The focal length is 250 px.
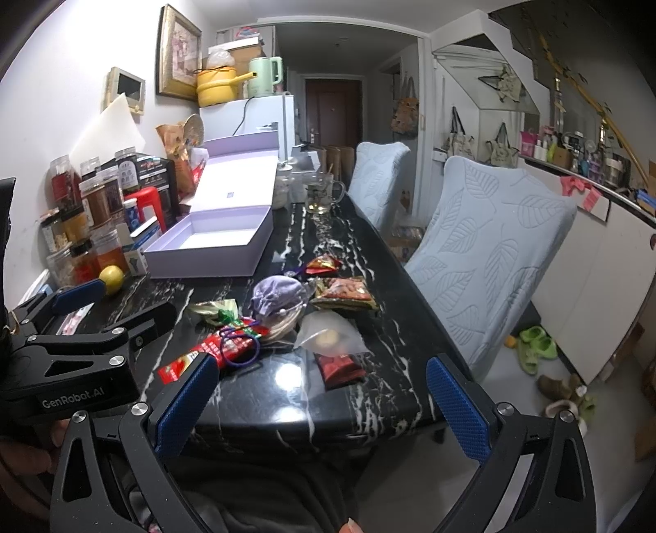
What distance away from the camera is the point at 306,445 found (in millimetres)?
196

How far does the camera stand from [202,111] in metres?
1.016

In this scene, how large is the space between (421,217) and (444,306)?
6.015 ft

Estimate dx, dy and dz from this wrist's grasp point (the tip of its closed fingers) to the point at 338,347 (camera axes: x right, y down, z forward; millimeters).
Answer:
(14, 30, 112)

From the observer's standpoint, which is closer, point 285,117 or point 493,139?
point 285,117

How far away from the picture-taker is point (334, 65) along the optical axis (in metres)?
2.618

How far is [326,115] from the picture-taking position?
3.465m

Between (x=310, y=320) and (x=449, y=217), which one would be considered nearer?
(x=310, y=320)

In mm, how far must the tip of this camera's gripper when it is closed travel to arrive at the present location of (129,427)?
100

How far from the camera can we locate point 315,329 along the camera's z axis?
26.2 cm

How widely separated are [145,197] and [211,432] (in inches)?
21.09

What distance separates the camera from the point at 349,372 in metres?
0.242

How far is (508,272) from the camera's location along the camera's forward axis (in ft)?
1.399

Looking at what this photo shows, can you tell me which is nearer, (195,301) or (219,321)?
(219,321)

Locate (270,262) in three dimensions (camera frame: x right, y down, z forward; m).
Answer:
(-0.096, -0.031, 0.462)

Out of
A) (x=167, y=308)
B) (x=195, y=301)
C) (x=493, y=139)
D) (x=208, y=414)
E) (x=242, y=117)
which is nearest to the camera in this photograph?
(x=167, y=308)

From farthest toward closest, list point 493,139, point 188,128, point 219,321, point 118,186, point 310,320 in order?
point 493,139 > point 188,128 > point 118,186 > point 219,321 > point 310,320

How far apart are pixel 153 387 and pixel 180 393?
21.7 centimetres

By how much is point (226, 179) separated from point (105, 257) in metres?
0.374

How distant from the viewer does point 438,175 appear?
196.0 centimetres

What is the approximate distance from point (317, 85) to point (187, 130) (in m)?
3.540

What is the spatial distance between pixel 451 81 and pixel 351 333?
2.447 meters

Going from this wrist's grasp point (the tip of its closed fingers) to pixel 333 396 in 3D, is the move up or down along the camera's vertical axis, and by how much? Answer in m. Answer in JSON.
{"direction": "down", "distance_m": 0.078}

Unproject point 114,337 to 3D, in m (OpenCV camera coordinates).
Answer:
(-0.099, 0.027, 0.088)

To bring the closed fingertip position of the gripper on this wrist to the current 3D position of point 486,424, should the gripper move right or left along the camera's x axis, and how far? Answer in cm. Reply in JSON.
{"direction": "right", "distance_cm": 5.0}

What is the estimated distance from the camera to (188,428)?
0.074 metres

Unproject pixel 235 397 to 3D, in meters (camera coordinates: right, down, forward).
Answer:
(-0.088, 0.119, 0.223)
